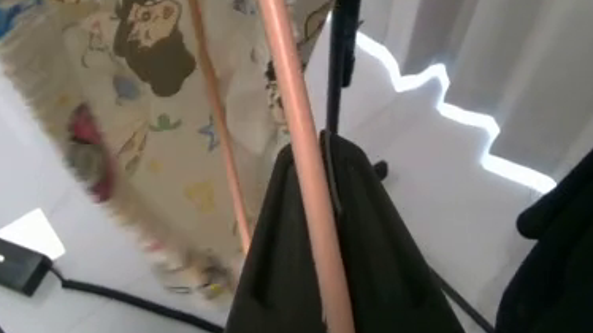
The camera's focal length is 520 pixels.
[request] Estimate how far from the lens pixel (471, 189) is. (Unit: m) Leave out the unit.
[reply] 1.30
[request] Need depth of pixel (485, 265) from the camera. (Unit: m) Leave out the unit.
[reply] 1.21
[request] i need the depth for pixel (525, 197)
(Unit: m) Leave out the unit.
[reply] 1.28
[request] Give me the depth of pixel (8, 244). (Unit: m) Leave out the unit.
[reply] 1.17
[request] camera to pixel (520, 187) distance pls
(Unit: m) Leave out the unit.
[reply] 1.29
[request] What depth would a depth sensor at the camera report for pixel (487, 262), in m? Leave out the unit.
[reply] 1.22
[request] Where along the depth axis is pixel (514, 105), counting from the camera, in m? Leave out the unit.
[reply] 1.22
